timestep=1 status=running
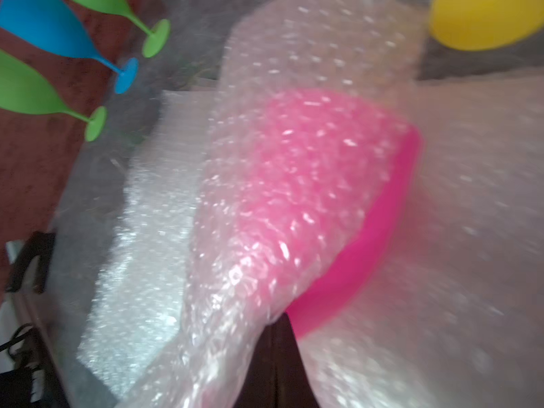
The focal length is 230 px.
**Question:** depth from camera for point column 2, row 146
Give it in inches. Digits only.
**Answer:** 17.9

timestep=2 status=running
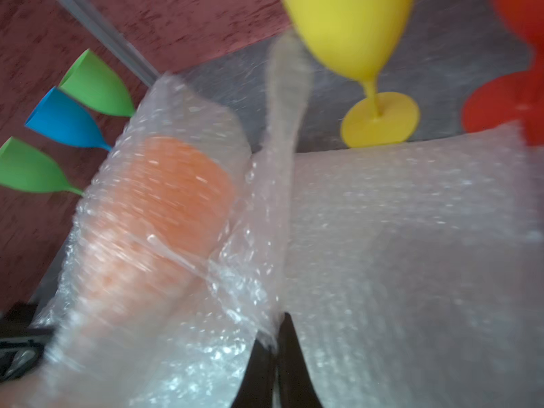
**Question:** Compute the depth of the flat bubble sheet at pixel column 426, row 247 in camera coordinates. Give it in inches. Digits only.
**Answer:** 5.9

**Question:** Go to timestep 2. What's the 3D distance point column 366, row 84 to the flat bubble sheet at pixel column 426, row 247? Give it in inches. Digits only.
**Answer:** 5.3

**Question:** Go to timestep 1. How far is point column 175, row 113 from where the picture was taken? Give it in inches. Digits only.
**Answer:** 10.4

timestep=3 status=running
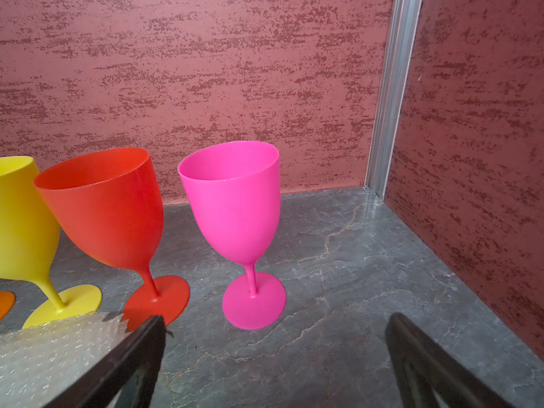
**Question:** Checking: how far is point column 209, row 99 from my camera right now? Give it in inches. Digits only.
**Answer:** 16.2

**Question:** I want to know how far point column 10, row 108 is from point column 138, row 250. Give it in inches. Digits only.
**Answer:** 16.2

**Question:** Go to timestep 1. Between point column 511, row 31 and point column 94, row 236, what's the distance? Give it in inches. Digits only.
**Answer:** 20.5

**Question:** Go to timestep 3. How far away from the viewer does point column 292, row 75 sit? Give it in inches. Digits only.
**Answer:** 16.2

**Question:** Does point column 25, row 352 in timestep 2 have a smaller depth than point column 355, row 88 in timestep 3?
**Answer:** yes

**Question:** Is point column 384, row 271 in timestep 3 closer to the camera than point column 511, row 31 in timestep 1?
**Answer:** no

